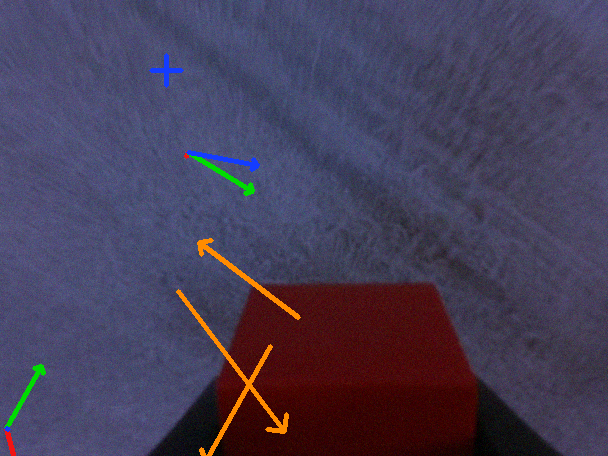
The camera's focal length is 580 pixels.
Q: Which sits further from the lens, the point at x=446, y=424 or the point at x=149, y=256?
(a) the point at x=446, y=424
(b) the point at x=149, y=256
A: (b)
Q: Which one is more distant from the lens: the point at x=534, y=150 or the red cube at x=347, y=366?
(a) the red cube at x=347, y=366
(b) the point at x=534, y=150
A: (b)
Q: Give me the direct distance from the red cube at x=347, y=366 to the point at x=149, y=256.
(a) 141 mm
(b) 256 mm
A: (a)
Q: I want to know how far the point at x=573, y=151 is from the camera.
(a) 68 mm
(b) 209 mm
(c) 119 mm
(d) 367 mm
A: (b)
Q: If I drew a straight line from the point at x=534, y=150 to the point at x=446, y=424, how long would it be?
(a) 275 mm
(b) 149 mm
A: (b)
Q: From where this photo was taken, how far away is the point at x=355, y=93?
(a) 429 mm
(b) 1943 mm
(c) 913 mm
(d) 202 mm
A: (d)
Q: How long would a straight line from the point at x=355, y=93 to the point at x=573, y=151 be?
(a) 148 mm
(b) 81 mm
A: (b)
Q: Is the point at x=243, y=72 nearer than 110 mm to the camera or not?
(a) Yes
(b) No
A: (b)
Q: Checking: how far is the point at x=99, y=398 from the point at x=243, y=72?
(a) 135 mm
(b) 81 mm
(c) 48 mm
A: (a)
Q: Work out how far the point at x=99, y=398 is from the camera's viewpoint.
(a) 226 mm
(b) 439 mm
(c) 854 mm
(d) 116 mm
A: (a)
